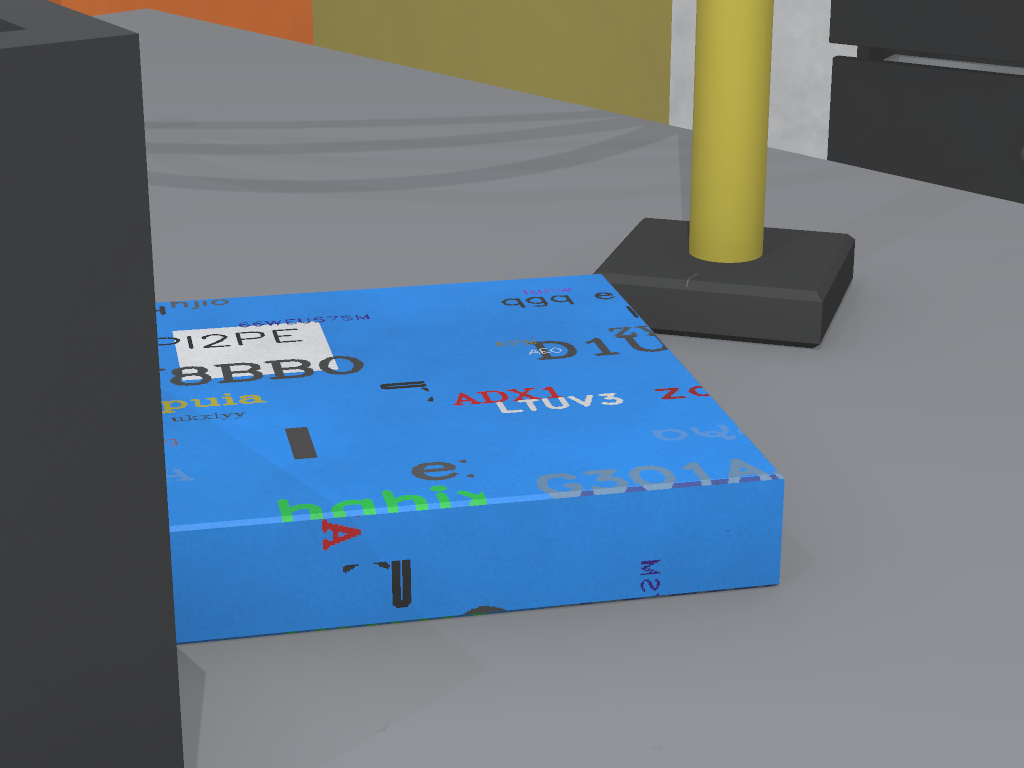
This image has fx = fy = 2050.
Out of point (776,190) and point (689,243), the one further from the camera is point (776,190).
Out of point (194,534) and point (208,325), the one further from the camera is point (208,325).
Out of point (975,174) and the box at (444,459), the one further from the camera is point (975,174).
Out of point (336,345) and point (698,600), the one further from the camera is point (336,345).
Measured point to point, point (698,600) and point (975,174) are 67 inches apart.
